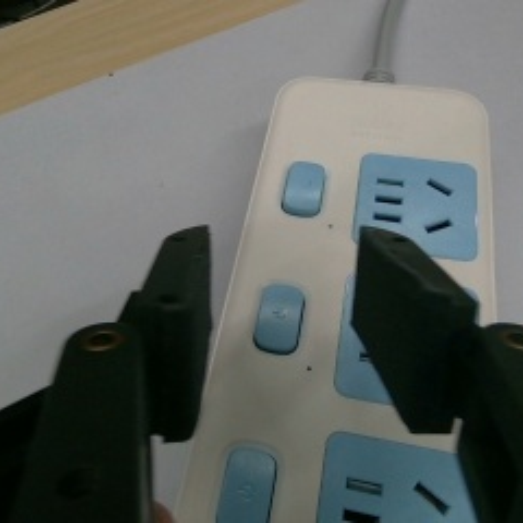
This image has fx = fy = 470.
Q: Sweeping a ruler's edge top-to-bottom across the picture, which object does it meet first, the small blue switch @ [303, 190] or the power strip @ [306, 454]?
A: The small blue switch.
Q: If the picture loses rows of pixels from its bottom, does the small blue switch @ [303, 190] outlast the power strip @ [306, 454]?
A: Yes.
